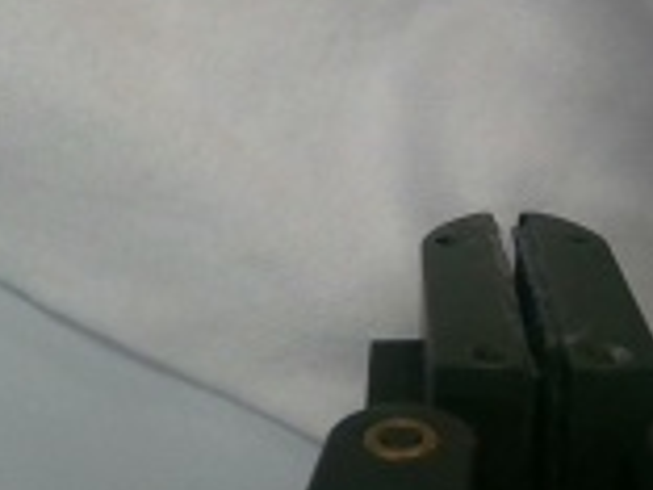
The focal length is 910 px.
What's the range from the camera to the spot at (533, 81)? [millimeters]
103
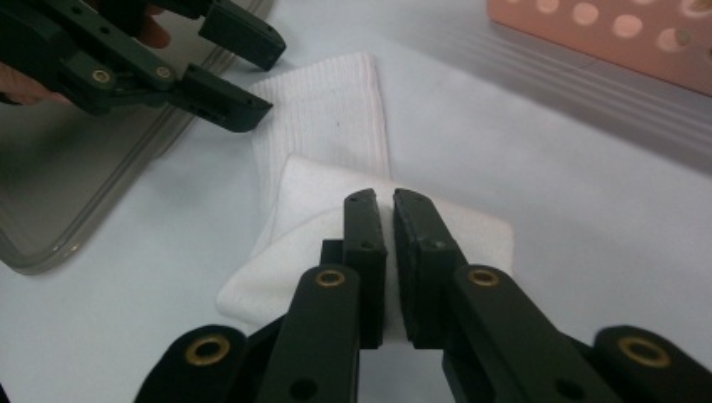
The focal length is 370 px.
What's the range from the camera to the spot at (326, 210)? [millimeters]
123
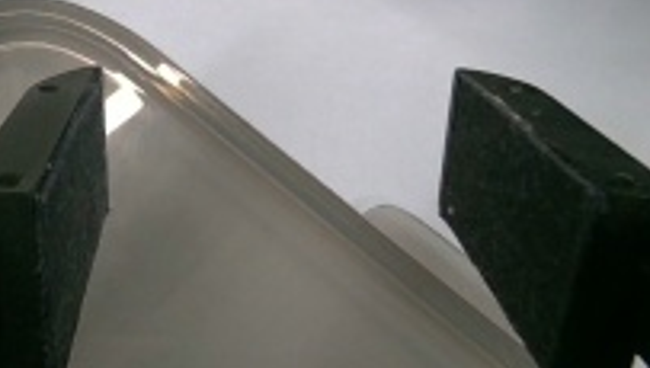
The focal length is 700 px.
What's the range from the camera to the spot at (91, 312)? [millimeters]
130
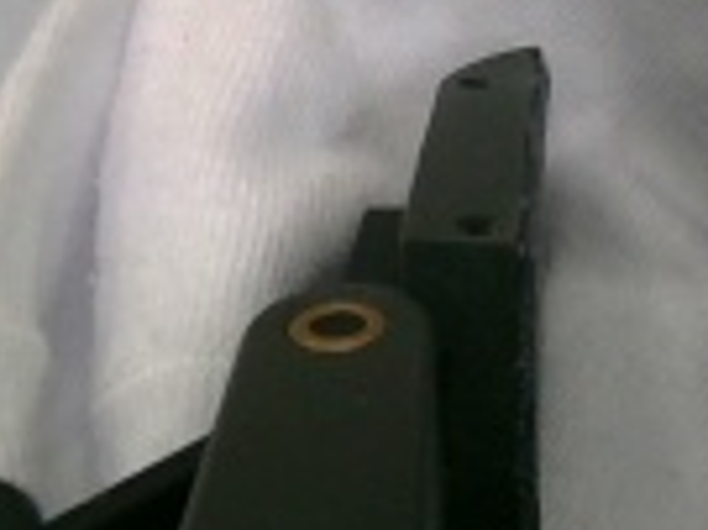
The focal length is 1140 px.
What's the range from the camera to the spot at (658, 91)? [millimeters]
88
